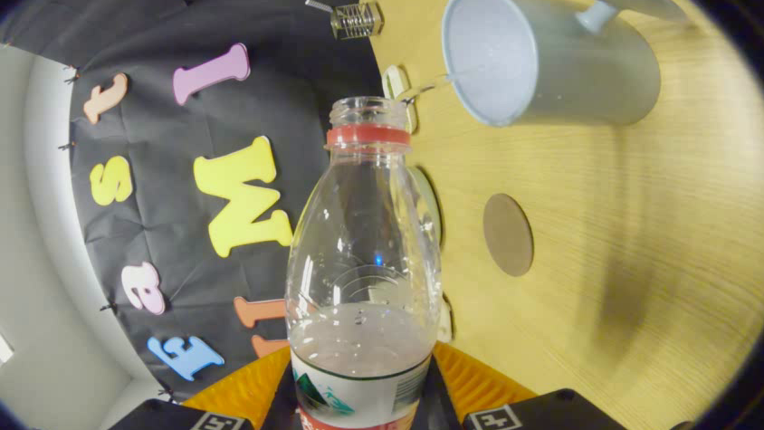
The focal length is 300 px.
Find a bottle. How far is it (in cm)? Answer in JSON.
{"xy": [361, 299], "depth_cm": 9.1}
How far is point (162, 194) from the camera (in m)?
0.873
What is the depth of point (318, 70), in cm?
74.3
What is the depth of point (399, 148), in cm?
10.0
